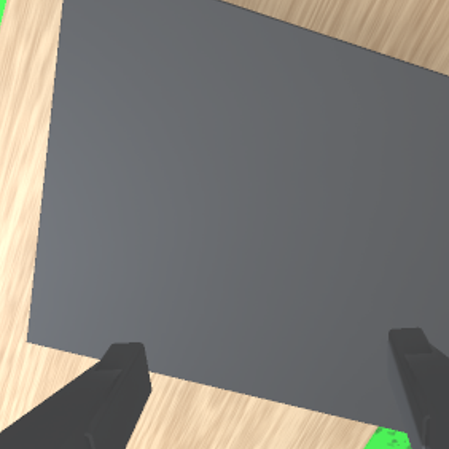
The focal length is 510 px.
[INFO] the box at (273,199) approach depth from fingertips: 12.1 centimetres.
